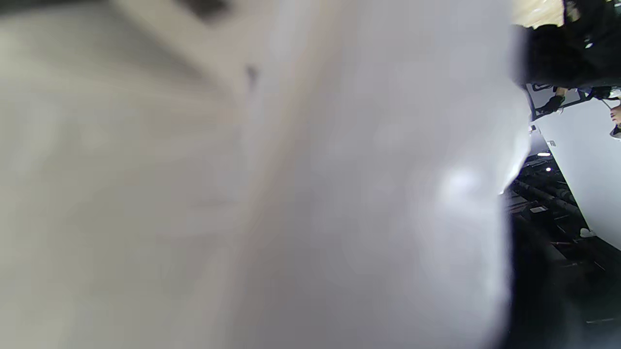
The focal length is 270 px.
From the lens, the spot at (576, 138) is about 304 cm away.
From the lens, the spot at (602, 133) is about 281 cm away.
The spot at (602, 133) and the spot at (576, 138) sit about 24 cm from each other.
